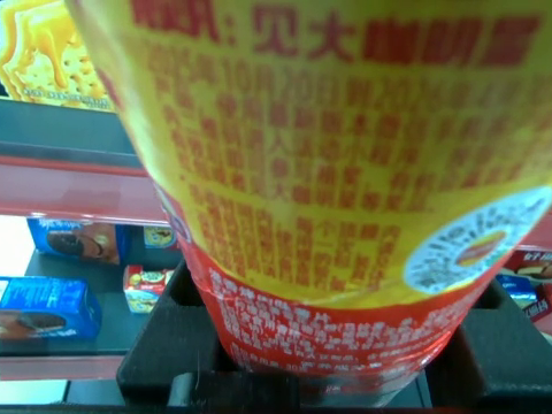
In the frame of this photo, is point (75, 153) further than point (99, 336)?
No

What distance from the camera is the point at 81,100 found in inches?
9.77

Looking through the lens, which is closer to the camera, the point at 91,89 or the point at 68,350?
the point at 91,89

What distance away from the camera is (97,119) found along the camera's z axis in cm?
24.9

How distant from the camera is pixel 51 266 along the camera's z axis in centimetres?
58.2

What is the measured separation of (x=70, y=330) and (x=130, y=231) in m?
0.171

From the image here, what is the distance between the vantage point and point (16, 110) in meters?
0.241

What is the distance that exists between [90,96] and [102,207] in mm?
73

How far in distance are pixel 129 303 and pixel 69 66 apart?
0.378 m

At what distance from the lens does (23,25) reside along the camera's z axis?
0.687 ft

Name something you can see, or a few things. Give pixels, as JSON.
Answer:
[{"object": "yellow-over-red printed paper cup", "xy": [360, 173]}]

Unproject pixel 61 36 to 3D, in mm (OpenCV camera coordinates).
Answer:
(-120, -96, 215)

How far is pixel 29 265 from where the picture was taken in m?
0.587

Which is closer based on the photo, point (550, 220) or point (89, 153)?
point (89, 153)

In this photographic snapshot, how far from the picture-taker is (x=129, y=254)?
0.609 meters

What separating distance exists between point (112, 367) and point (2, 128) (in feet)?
1.351

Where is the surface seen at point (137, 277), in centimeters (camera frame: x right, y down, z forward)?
(-18.4, 9.4, 50.6)

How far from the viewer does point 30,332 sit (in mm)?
498
